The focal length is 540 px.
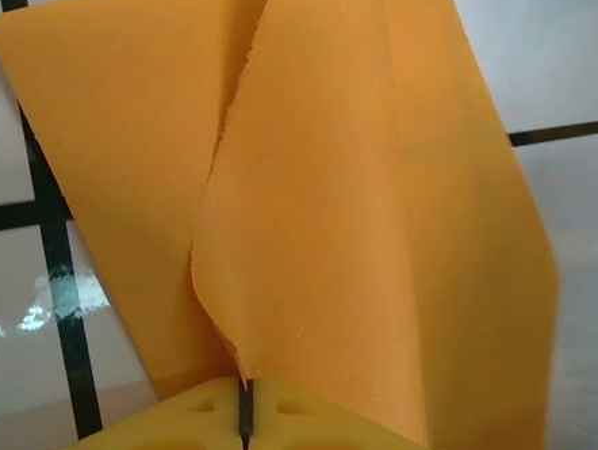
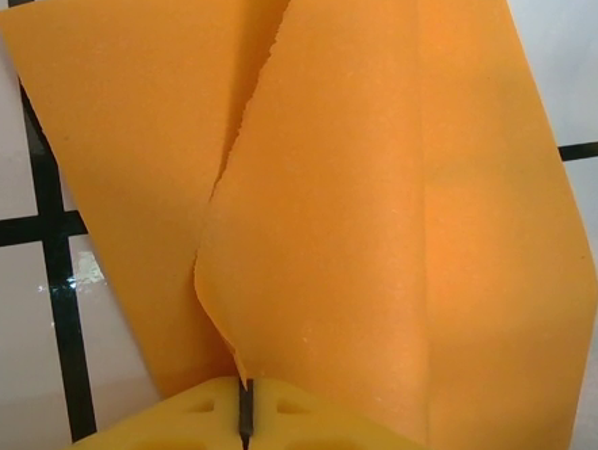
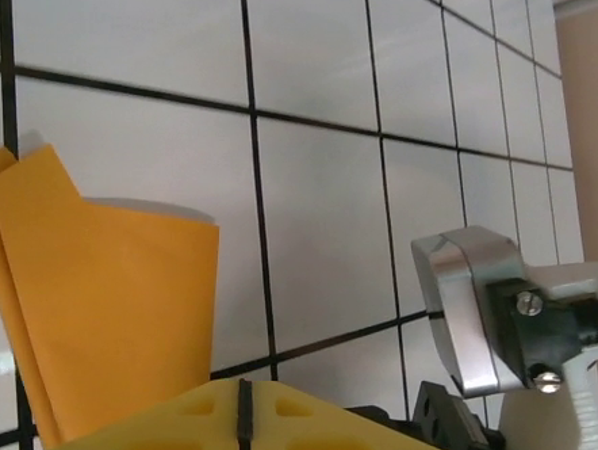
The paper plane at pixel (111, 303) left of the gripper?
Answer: Yes
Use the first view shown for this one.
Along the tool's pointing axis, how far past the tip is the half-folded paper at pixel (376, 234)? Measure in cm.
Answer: 2.0 cm
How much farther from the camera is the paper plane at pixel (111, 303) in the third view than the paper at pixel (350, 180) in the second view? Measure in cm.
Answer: 7.0 cm
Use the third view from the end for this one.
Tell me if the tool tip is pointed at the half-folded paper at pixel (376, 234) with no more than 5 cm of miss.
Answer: Yes
